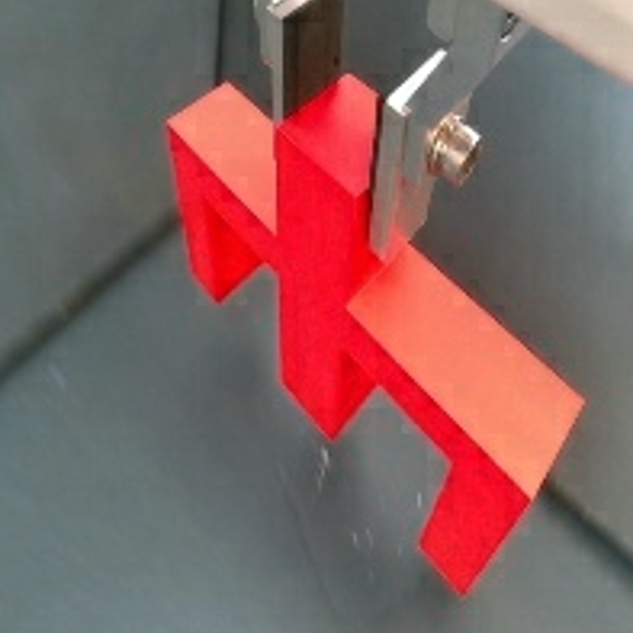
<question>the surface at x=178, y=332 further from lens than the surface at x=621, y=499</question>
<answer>yep</answer>
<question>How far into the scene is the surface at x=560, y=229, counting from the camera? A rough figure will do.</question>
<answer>Looks like 22 cm.</answer>
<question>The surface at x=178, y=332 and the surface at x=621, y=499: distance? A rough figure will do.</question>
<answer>They're about 21 cm apart.</answer>
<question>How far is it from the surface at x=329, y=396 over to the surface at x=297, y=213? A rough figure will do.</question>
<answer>Close to 6 cm.</answer>
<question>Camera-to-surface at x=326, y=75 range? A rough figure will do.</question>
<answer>Somewhere near 15 cm.</answer>
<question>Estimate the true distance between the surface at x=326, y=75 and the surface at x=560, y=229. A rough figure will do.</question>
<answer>Around 13 cm.</answer>
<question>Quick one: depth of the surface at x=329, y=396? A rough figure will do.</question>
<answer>19 cm, roughly.</answer>
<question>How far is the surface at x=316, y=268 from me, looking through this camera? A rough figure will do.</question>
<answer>Roughly 16 cm from the viewpoint.</answer>
